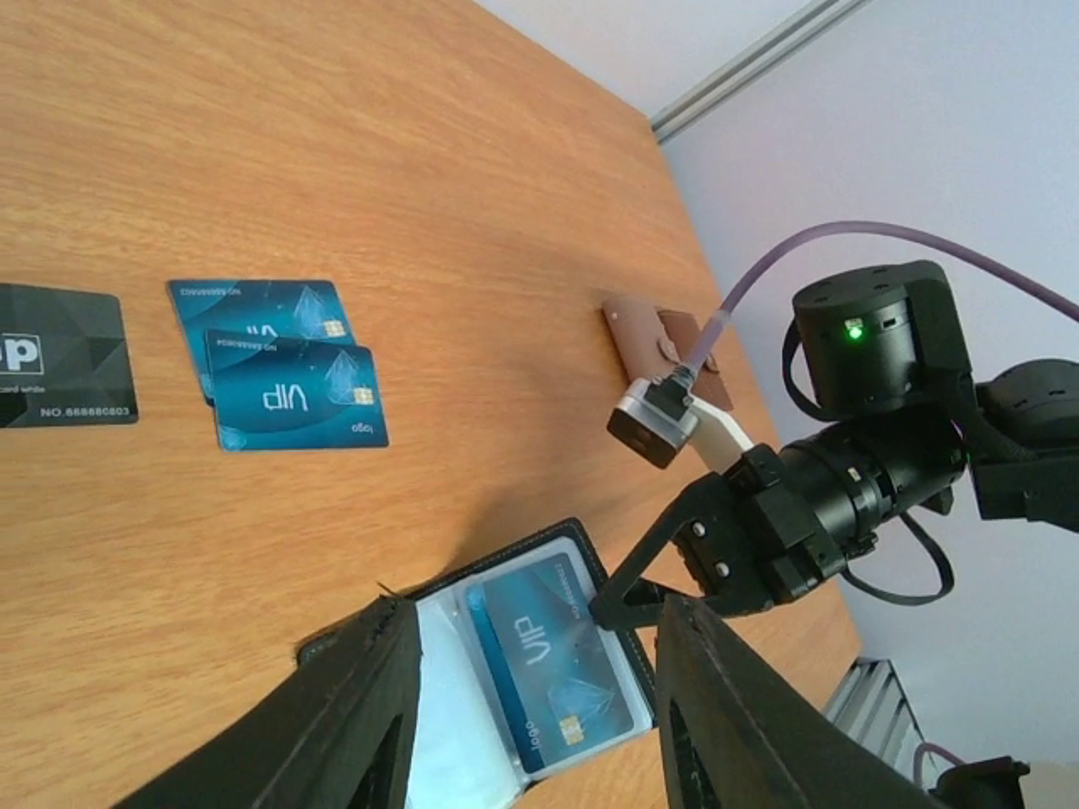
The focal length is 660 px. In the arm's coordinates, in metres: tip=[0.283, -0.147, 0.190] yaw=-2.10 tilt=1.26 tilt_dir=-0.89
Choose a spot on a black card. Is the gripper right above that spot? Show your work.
Black card: at (64, 366)
Spot straight below the gripper: (94, 757)
Gap right in the image ≈ -0.056 m
Gap up in the image ≈ 0.116 m
Image right, in the arm's axes = (cos(yaw), sin(yaw)) = (cos(-2.10), sin(-2.10)) = (-0.505, -0.863)
Image up, in the arm's axes = (-sin(yaw), cos(yaw)) = (0.863, -0.505)
Move = gap right × image right + gap up × image up = -0.056 × (-0.505, -0.863) + 0.116 × (0.863, -0.505) = (0.128, -0.010) m
Target = tip + move = (0.283, -0.147) + (0.128, -0.010) = (0.411, -0.157) m
Distance to move = √(0.128² + (-0.010)²) = 0.128 m
Lined up (within 0.02 m)? 0.128 ≥ 0.02, so no
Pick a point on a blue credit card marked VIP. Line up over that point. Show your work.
Blue credit card marked VIP: at (545, 653)
Spot straight below the gripper: (94, 757)
Gap right in the image ≈ 0.160 m
Gap up in the image ≈ 0.059 m
Image right, in the arm's axes = (cos(yaw), sin(yaw)) = (cos(-2.10), sin(-2.10)) = (-0.505, -0.863)
Image up, in the arm's axes = (-sin(yaw), cos(yaw)) = (0.863, -0.505)
Move = gap right × image right + gap up × image up = 0.160 × (-0.505, -0.863) + 0.059 × (0.863, -0.505) = (-0.030, -0.168) m
Target = tip + move = (0.283, -0.147) + (-0.030, -0.168) = (0.253, -0.315) m
Distance to move = √((-0.030)² + (-0.168)²) = 0.171 m
Lined up to begin with (within 0.02 m)? 0.171 ≥ 0.02, so no
